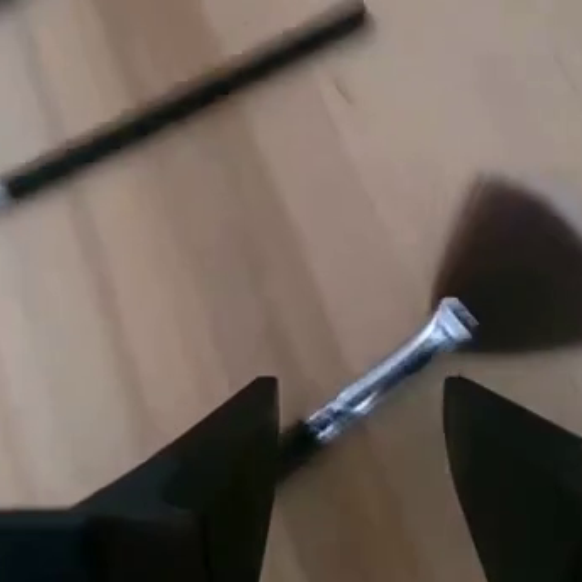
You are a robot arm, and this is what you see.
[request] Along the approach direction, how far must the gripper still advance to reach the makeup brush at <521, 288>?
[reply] 11 millimetres
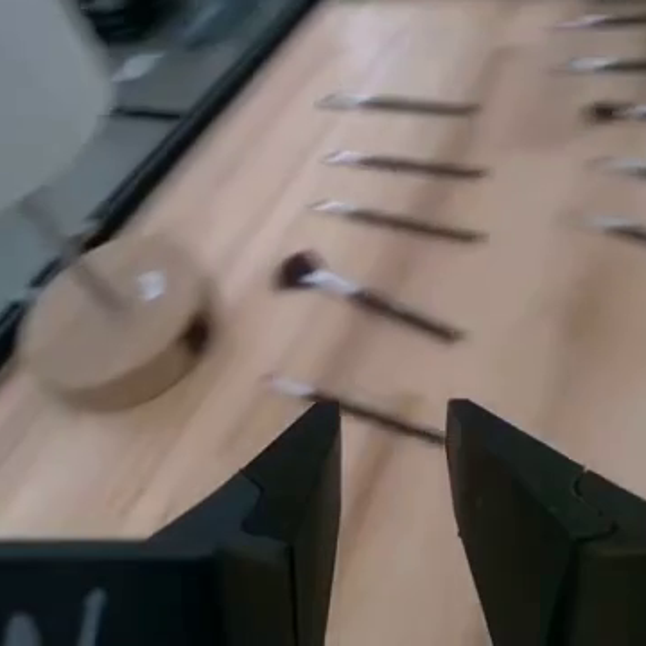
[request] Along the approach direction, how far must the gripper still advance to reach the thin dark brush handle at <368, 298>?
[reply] 293 millimetres
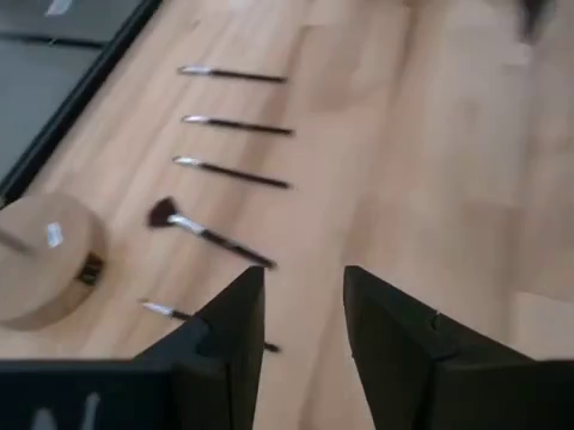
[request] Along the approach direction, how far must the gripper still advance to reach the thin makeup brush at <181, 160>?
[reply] 334 millimetres
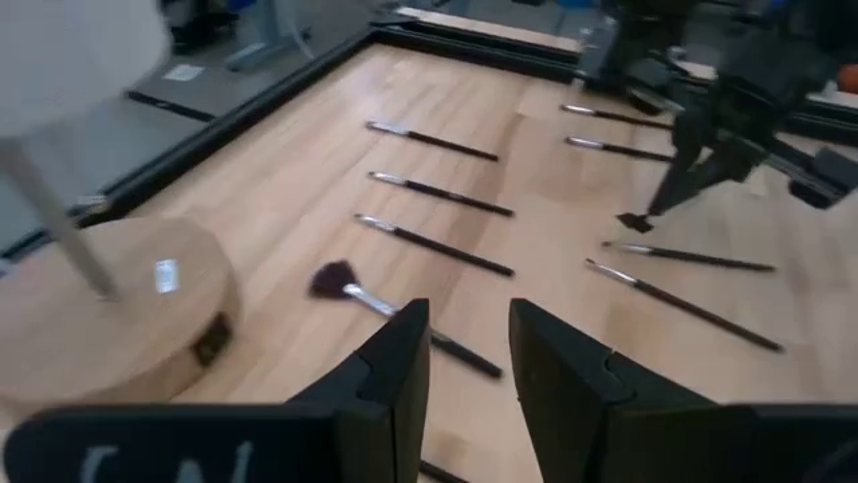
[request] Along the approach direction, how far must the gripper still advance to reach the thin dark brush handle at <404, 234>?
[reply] 240 millimetres
